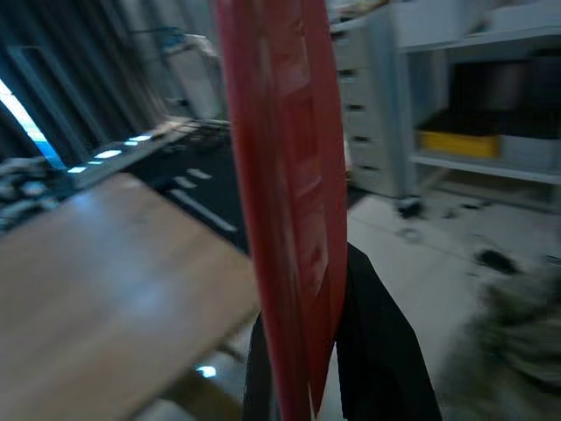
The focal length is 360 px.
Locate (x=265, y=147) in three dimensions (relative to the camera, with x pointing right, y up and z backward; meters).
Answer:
(-0.003, 0.013, -0.076)

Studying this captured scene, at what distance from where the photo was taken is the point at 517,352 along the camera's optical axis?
415 millimetres

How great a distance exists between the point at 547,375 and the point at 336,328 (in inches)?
17.80

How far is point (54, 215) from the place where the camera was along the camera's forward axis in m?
0.798

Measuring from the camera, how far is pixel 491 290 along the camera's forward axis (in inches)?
17.66

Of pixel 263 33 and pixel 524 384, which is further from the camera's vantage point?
pixel 524 384

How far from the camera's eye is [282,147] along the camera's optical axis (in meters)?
0.079

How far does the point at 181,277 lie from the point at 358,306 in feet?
1.112

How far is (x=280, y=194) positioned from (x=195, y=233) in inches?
15.49

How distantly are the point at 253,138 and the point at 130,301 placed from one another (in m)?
0.367

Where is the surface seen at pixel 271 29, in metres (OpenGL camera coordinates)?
(-0.002, 0.038, -0.076)

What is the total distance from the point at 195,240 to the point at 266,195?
379mm

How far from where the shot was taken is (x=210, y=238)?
436mm

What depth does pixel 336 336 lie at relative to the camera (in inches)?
2.97

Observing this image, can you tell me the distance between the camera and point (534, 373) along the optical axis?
40.3cm

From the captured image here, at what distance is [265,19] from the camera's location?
7.5 cm

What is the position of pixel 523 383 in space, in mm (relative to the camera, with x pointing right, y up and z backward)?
(283, -202, -418)

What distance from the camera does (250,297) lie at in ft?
1.084

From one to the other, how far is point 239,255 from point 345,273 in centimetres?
31.6
